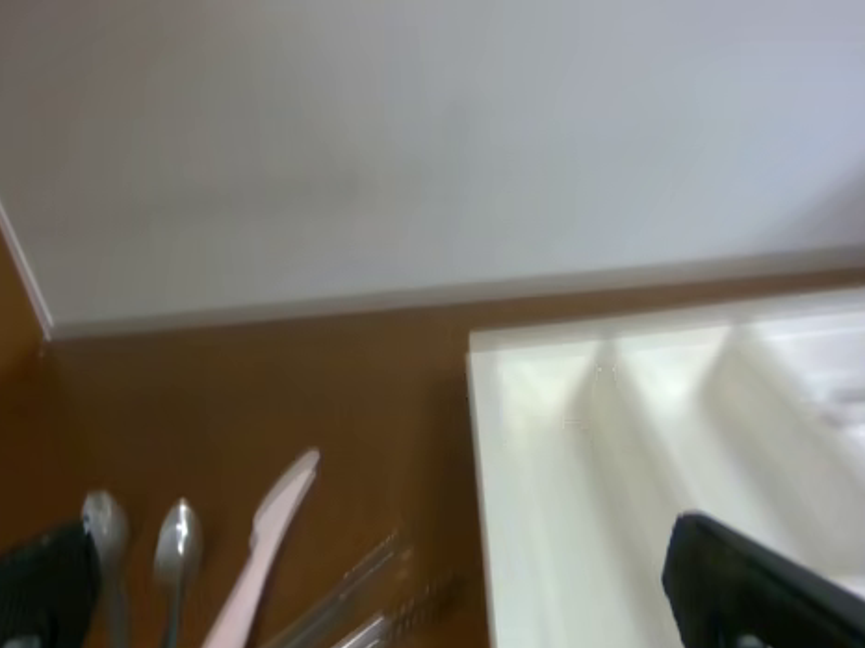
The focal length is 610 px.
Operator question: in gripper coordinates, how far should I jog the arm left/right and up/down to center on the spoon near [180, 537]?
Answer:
left: 119 mm; down: 186 mm
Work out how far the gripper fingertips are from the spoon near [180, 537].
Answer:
about 291 mm
